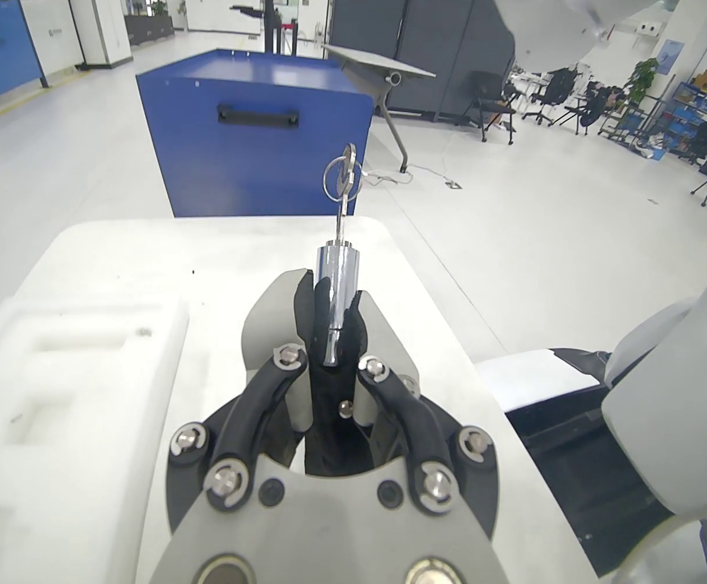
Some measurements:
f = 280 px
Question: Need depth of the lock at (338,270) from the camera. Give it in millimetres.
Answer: 122 millimetres.

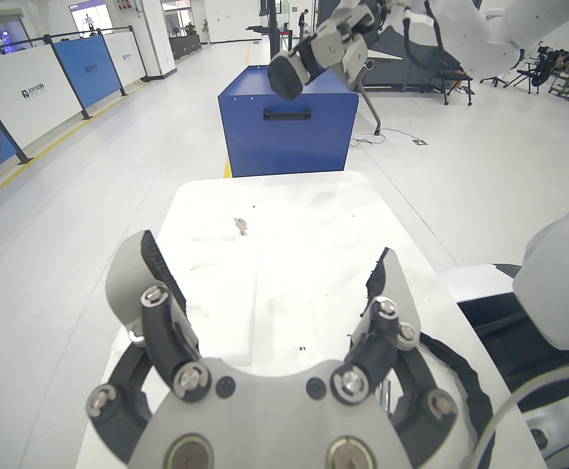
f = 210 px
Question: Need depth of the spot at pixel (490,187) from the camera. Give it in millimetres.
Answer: 1708 millimetres.

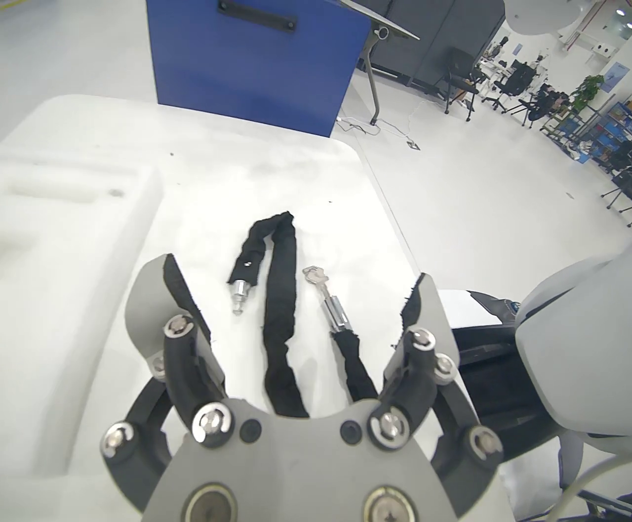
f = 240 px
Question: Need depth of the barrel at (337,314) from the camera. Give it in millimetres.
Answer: 259 millimetres.

